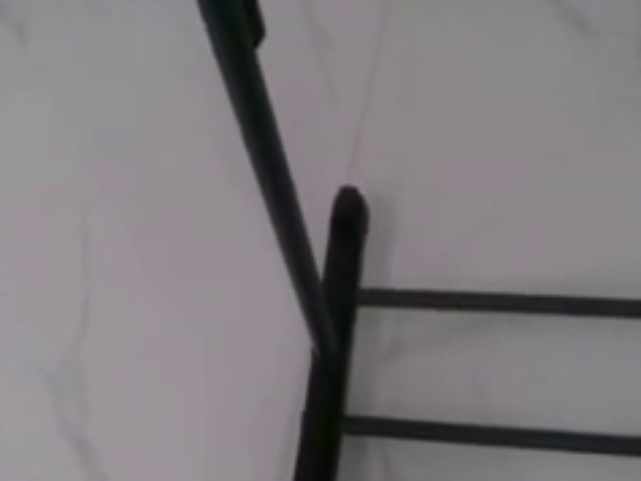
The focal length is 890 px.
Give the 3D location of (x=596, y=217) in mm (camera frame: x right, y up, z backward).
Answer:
(288, 22, -948)

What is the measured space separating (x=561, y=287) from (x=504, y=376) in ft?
0.38

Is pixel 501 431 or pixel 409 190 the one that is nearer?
pixel 501 431

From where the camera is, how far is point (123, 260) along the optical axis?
3.273ft

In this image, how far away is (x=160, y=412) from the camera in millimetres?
890

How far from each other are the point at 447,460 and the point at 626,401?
17.6 cm

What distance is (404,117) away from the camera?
1053 millimetres

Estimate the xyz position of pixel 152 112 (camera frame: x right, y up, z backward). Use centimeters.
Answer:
(-21.4, 16.1, -111.2)

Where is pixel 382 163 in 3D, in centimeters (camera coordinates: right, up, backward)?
(6.9, 8.6, -102.2)

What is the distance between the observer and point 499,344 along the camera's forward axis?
88.3 cm

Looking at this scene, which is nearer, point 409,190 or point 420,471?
point 420,471

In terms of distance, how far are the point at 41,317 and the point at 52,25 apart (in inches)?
18.29

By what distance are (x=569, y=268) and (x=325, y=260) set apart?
250mm

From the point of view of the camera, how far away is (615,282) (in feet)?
2.97

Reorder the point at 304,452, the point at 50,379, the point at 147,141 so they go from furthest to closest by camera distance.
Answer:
the point at 147,141
the point at 50,379
the point at 304,452

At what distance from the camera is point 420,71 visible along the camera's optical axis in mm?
1087

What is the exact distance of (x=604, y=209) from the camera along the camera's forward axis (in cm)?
95.2

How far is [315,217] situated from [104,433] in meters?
0.33

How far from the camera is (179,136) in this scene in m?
1.08

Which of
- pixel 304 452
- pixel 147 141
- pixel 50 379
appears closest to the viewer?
pixel 304 452

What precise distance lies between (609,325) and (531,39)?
390mm

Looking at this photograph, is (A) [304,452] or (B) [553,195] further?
(B) [553,195]

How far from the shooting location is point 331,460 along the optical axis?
81.0cm
